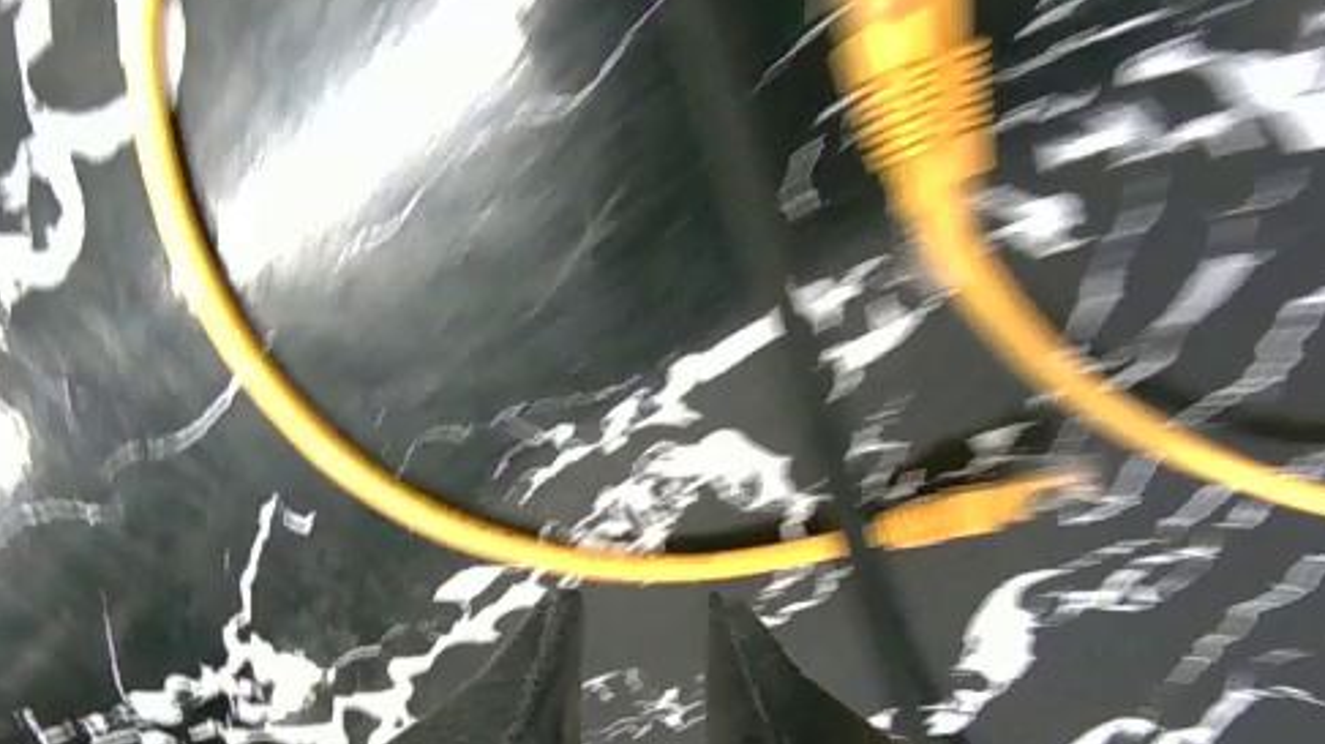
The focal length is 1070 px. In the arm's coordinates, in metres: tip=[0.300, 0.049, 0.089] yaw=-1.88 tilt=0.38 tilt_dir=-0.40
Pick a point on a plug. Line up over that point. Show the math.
Plug: at (903, 66)
Going straight down, the gripper lands at: (632, 377)
Error right in the image ≈ 0.047 m
Error up in the image ≈ 0.062 m
Image right, in the arm's axes = (cos(yaw), sin(yaw)) = (cos(-1.88), sin(-1.88)) = (-0.304, -0.953)
Image up, in the arm's axes = (-sin(yaw), cos(yaw)) = (0.953, -0.304)
Move = error right × image right + error up × image up = 0.047 × (-0.304, -0.953) + 0.062 × (0.953, -0.304) = (0.045, -0.064) m
New position = tip + move = (0.300, 0.049) + (0.045, -0.064) = (0.345, -0.015) m
Length of the move = √(0.045² + (-0.064)²) = 0.078 m
Already lined up (within 0.02 m)? 0.078 ≥ 0.02, so no
